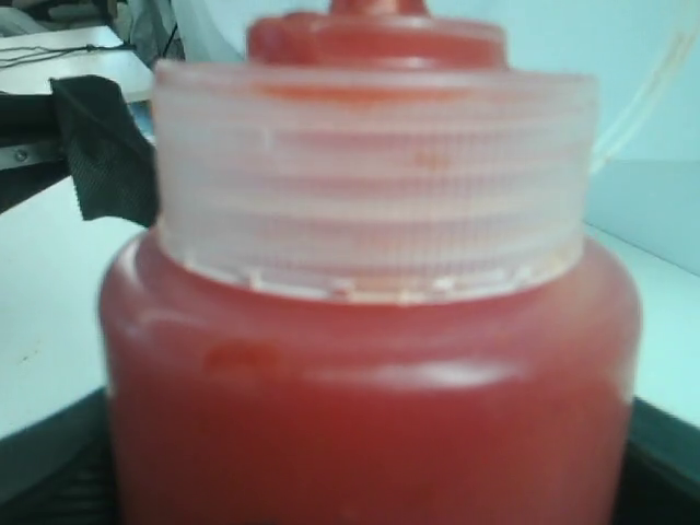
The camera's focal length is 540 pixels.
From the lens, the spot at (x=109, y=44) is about 204 centimetres away.
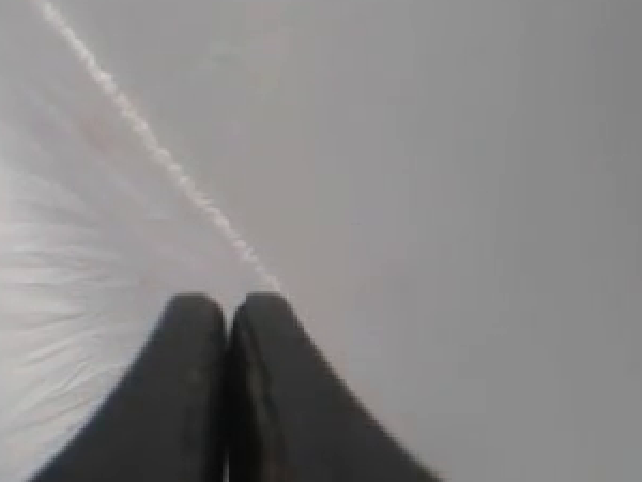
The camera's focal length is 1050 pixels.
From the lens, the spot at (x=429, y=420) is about 60 centimetres away.
